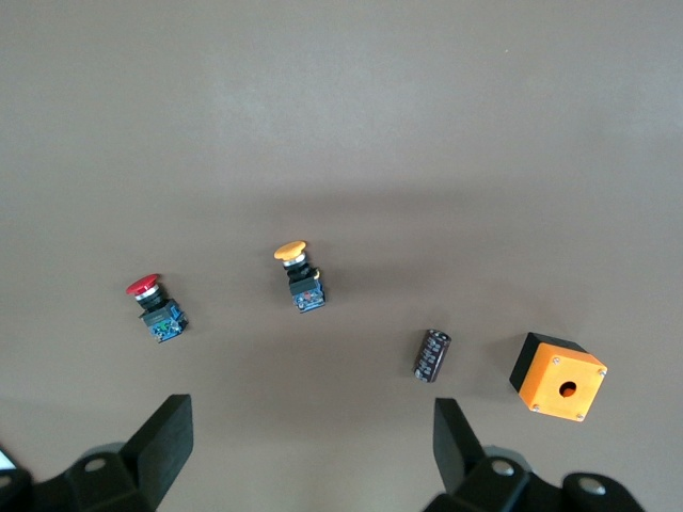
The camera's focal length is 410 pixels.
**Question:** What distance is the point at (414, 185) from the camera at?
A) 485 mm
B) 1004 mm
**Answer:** A) 485 mm

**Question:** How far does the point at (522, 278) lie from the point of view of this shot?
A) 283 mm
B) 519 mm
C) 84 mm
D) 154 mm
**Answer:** B) 519 mm

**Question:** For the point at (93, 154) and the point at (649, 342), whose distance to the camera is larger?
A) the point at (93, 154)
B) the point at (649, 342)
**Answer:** B) the point at (649, 342)

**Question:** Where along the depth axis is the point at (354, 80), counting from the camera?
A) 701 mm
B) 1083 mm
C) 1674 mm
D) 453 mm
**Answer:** D) 453 mm

